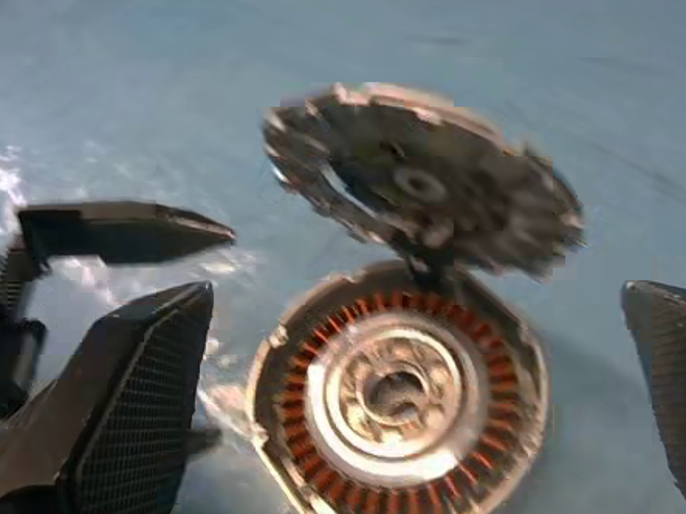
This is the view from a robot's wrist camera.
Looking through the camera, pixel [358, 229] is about 8.1in away.
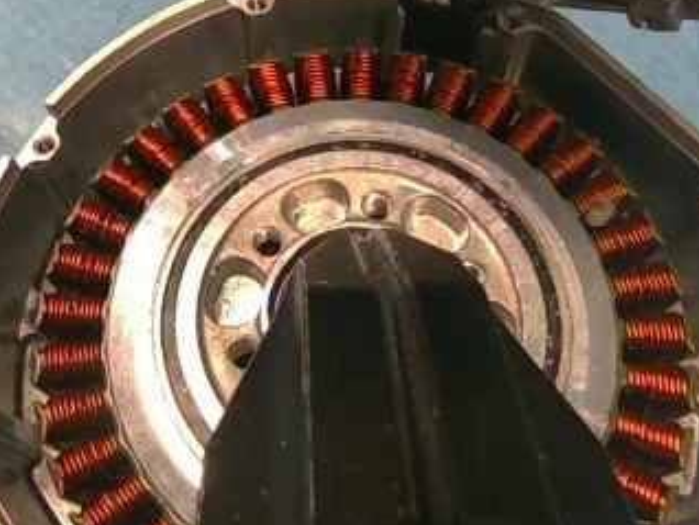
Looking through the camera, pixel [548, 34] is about 4.7in away.
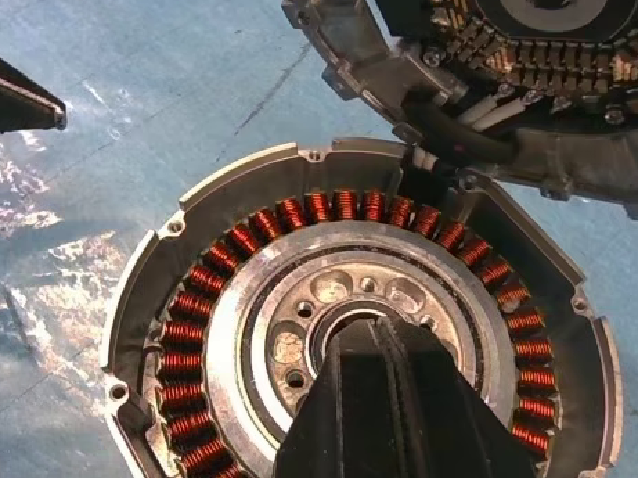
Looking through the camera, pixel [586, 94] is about 3.7in away.
